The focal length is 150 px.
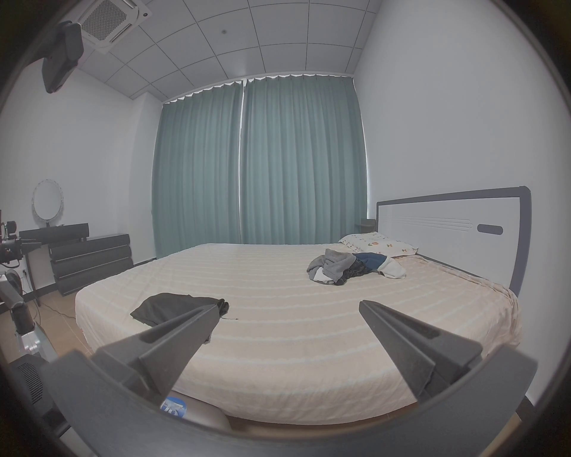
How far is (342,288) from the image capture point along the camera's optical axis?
638 mm

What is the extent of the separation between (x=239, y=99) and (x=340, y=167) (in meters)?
1.809

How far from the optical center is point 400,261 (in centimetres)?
88.7

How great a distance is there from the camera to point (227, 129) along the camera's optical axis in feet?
6.266

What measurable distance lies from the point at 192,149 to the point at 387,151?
2.606 metres

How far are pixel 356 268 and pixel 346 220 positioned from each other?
1.333 metres

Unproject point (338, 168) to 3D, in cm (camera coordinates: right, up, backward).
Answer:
(70.4, 79.2, -188.6)

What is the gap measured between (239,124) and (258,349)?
8.021ft

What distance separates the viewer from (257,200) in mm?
1996

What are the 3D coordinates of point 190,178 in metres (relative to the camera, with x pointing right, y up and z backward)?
(-1.402, 0.738, -2.015)

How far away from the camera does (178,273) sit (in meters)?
0.777

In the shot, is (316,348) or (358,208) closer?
(316,348)

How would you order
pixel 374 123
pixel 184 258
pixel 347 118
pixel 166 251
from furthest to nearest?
pixel 166 251 > pixel 347 118 > pixel 374 123 > pixel 184 258

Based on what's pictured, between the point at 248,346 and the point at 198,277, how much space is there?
569 mm

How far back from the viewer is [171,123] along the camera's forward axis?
1964 mm

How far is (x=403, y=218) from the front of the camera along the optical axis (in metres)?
1.132

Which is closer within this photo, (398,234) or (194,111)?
(398,234)

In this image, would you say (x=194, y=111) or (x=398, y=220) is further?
(x=194, y=111)

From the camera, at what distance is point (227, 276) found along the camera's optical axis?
2.598 ft

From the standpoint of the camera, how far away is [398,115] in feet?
3.406

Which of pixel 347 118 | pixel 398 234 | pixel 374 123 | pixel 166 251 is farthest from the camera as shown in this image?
pixel 166 251

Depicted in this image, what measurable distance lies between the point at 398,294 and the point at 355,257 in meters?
0.296

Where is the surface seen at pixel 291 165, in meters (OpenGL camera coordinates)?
(0.079, 0.819, -1.920)
